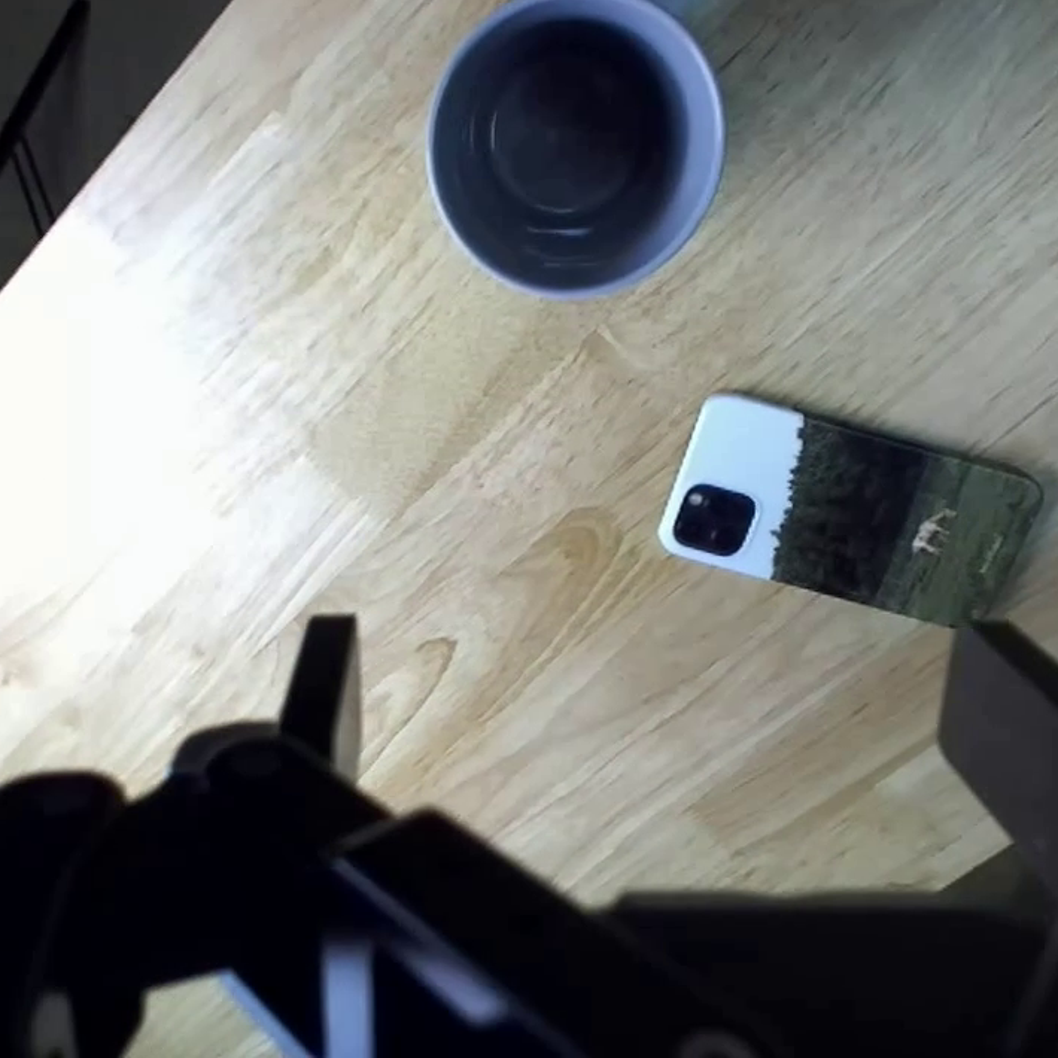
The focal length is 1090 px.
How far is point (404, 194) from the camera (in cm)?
44.2
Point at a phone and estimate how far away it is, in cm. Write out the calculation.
Pixel: (851, 510)
Endpoints: (679, 467), (1025, 558)
Span in pixels = √((1025 - 679)² + (558 - 467)²) = 358 px
Physical span ≈ 15.4 cm
Depth = focal length × physical span / span in pixels = 1090 × 15.4 / 358 = 46.9 cm
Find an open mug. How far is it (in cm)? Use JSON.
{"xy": [575, 148], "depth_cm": 42.2}
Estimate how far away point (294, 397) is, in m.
0.476
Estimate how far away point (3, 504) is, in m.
0.507
